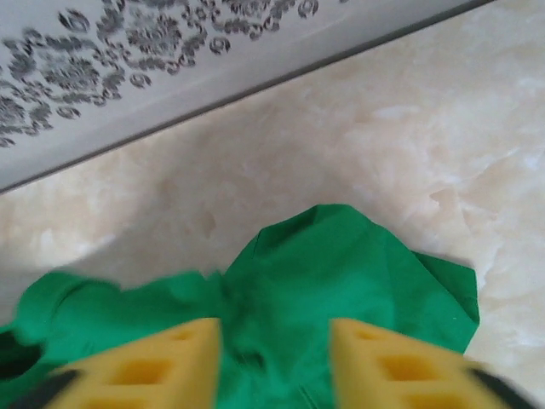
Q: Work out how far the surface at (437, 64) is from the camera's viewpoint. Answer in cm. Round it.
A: 22 centimeters
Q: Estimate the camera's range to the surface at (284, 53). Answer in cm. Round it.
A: 23 centimeters
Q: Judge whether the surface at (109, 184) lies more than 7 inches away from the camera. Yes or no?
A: yes
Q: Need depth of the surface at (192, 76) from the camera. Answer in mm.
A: 232 millimeters
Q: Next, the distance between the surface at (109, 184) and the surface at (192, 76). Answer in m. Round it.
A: 0.11 meters
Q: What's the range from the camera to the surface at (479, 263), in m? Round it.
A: 0.20 meters
